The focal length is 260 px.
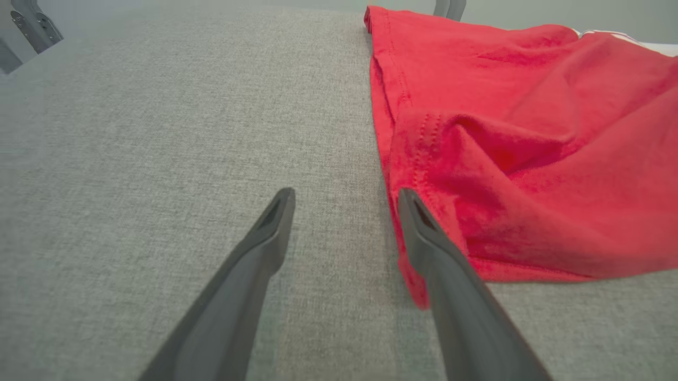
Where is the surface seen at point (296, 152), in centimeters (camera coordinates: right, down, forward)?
(-2.3, -1.7, 14.5)

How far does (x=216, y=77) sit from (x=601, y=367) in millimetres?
261

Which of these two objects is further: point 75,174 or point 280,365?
point 75,174

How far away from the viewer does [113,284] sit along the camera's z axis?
0.340 ft

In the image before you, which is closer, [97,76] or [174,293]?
[174,293]

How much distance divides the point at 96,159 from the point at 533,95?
0.262 metres

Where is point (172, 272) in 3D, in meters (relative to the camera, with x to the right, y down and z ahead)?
(-0.070, 0.038, 0.107)

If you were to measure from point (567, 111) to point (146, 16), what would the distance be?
39.2 centimetres

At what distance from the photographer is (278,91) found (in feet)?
0.584

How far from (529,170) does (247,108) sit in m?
0.165

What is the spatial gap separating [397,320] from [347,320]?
0.063ft

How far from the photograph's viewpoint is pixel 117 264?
10.8 centimetres

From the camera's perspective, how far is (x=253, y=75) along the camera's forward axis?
7.51 inches

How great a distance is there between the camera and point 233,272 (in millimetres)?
68

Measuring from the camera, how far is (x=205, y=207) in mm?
124

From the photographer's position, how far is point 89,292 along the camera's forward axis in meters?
0.101

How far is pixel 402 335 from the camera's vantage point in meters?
0.098

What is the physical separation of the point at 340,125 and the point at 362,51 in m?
0.101

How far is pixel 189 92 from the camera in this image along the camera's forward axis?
0.176 m

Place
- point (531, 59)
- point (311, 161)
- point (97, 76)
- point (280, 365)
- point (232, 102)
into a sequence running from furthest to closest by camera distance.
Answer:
point (531, 59), point (97, 76), point (232, 102), point (311, 161), point (280, 365)

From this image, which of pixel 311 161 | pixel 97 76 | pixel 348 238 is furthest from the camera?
pixel 97 76

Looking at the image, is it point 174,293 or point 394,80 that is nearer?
point 174,293

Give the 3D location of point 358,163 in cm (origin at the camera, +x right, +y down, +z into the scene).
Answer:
(1.1, -1.1, 14.2)
